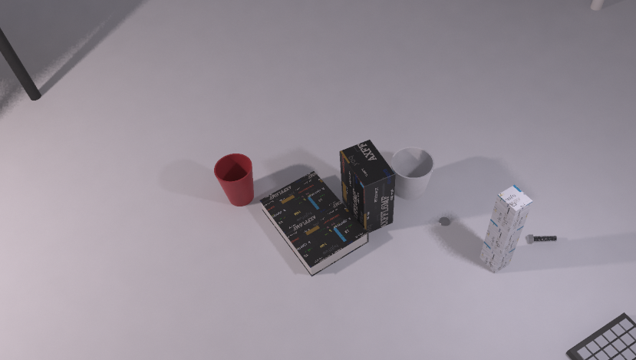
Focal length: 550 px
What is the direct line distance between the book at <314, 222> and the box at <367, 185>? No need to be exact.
Best guess: 16 centimetres.

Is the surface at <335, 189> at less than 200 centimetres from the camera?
Yes

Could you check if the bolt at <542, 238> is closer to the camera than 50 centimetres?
No

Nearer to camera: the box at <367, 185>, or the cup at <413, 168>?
I'd say the box.

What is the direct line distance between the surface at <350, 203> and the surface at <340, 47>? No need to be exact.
55 centimetres

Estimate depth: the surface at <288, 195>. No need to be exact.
About 112 centimetres from the camera.

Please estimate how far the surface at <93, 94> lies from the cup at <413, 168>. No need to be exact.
I'd say 85 centimetres.

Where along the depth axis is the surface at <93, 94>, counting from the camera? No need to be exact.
Depth: 142 centimetres.

